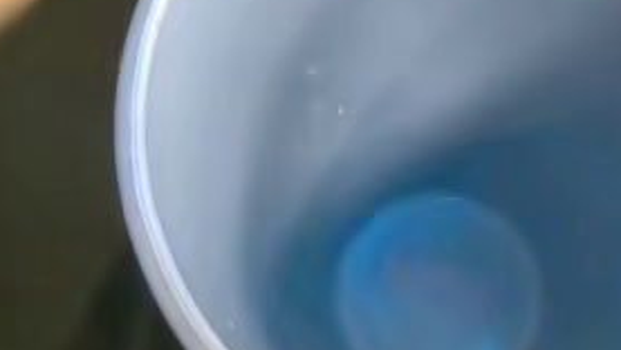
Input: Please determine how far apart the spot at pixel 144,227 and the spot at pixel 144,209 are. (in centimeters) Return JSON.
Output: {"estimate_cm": 0.2}
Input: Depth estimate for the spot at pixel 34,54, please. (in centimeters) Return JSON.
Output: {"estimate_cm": 26.7}
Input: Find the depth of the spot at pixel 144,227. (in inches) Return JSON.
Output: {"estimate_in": 2.9}
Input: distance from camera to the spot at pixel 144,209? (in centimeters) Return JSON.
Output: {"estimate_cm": 7.5}
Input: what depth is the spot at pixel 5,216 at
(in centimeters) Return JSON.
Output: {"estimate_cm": 27.6}
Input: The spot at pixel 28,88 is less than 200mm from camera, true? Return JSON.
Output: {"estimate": false}
